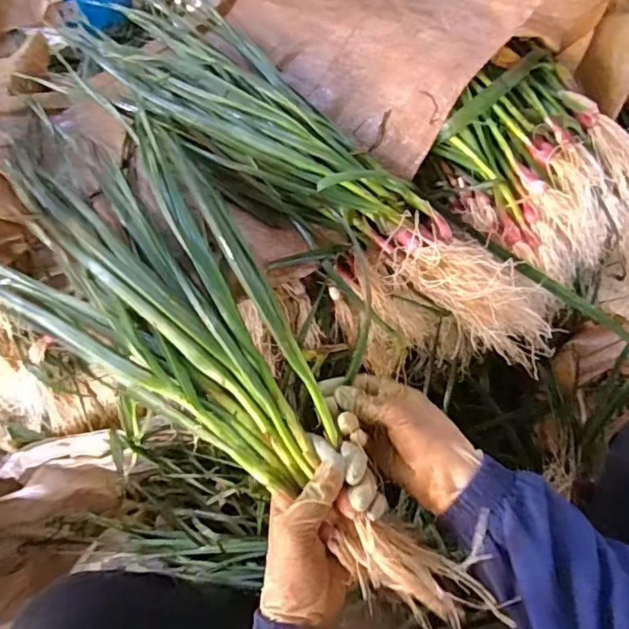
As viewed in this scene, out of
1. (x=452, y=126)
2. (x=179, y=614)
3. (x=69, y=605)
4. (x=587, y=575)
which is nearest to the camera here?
(x=587, y=575)

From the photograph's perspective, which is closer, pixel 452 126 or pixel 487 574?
pixel 487 574

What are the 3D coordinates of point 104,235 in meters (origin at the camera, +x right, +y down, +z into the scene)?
(-0.221, -0.084, 0.555)

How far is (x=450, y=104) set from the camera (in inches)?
20.85

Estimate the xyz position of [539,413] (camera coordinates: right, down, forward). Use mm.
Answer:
(281, 122, 643)

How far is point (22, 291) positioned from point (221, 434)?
0.283 m

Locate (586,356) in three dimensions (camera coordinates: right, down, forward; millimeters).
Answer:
(356, 54, 665)

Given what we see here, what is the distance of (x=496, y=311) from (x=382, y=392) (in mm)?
134

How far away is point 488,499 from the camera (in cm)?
37.8

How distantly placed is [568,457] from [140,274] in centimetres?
52.8

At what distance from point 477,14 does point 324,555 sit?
1.851 ft

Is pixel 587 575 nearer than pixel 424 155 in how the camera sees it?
Yes

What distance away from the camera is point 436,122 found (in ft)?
1.760

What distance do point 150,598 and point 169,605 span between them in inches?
0.75

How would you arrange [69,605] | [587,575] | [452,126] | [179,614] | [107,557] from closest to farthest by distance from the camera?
[587,575]
[69,605]
[179,614]
[452,126]
[107,557]

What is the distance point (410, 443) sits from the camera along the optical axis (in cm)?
40.3

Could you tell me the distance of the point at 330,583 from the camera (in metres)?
0.385

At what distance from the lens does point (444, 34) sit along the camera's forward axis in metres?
0.561

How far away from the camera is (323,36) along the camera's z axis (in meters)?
0.643

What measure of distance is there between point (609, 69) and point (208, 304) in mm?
515

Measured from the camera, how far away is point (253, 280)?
1.550 feet

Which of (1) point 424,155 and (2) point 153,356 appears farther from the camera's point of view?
(1) point 424,155

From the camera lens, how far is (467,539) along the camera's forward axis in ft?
1.262
